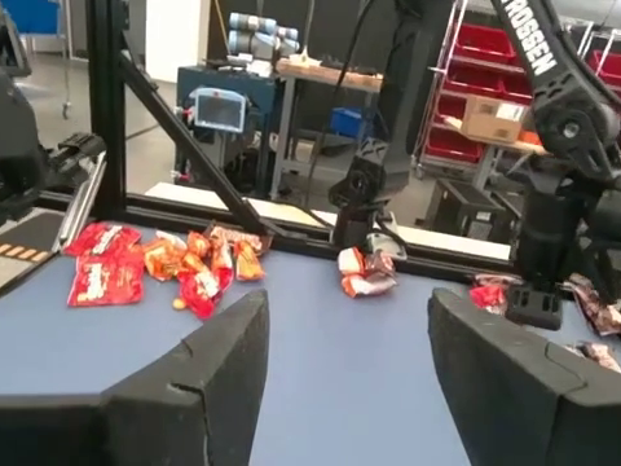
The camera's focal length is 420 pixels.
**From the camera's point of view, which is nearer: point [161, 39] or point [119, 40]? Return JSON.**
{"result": "point [119, 40]"}

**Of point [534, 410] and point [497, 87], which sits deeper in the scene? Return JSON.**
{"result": "point [497, 87]"}

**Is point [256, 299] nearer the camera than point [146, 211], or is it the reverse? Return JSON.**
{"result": "point [256, 299]"}

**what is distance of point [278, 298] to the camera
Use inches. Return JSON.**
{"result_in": 19.8}

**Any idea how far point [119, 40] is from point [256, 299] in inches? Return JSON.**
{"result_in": 21.0}

